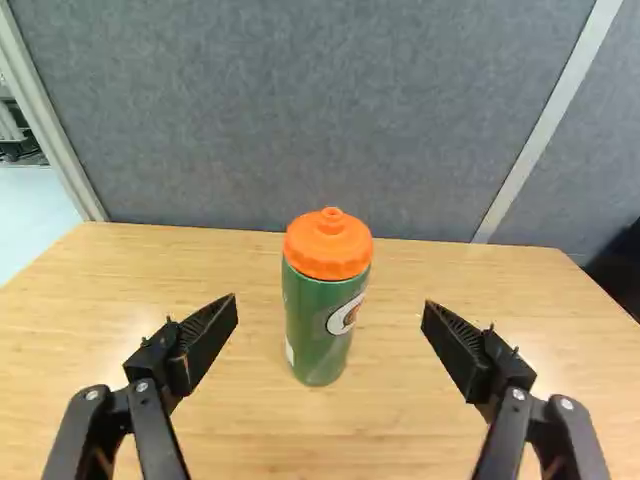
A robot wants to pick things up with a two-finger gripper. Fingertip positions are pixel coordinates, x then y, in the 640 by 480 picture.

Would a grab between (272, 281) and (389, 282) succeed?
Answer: No

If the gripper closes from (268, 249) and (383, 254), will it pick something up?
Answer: Yes

